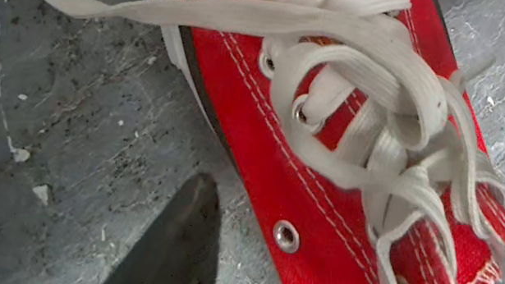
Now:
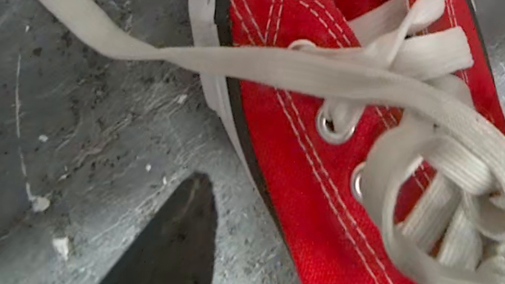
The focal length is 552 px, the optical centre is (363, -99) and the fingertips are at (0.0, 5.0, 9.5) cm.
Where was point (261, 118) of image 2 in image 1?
[212, 63]
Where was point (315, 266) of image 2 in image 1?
[266, 195]
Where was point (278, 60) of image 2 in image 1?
[220, 5]
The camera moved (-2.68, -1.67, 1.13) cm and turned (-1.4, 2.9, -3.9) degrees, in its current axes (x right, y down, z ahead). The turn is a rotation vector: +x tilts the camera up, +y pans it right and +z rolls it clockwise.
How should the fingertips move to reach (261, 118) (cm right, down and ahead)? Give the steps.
Match in image 1: (212, 63)
Lens distortion: small
Without the rotation = (212, 63) rotated by (1.4, -2.9, 3.9) degrees = (172, 39)
Disparity in x = 172 - 261 = -89 px
Pixels from centre = 172 - 363 = -191 px
Depth = (focal length * move right - pixels from centre * move ahead) / disparity = (552 * (-2.68) - (-191) * 1.13) / (-89) = (-1479.36 - (-215.83)) / (-89) = -1263.53 / (-89) = 14.2 cm
Right of the camera ~ -2.6 cm
Down from the camera ~ 5.2 cm
Offset = (right, down, depth) - fingertips = (-2.6, 5.2, 14.2) - (0.0, 5.0, 9.5) = (-2.6, 0.2, 4.7) cm
Between the fingers? no
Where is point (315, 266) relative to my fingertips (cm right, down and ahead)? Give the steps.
Match in image 1: (266, 195)
Lens distortion: small
Without the rotation = (266, 195) rotated by (1.4, -2.9, 3.9) degrees = (219, 173)
Disparity in x = 219 - 315 = -96 px
Pixels from centre = 219 - 363 = -144 px
Depth = (focal length * move right - pixels from centre * move ahead) / disparity = (552 * (-2.68) - (-144) * 1.13) / (-96) = (-1479.36 - (-162.72)) / (-96) = -1316.64 / (-96) = 13.7 cm
Right of the camera ~ -1.2 cm
Down from the camera ~ 8.5 cm
Offset = (right, down, depth) - fingertips = (-1.2, 8.5, 13.7) - (0.0, 5.0, 9.5) = (-1.2, 3.5, 4.2) cm
Between the fingers? no
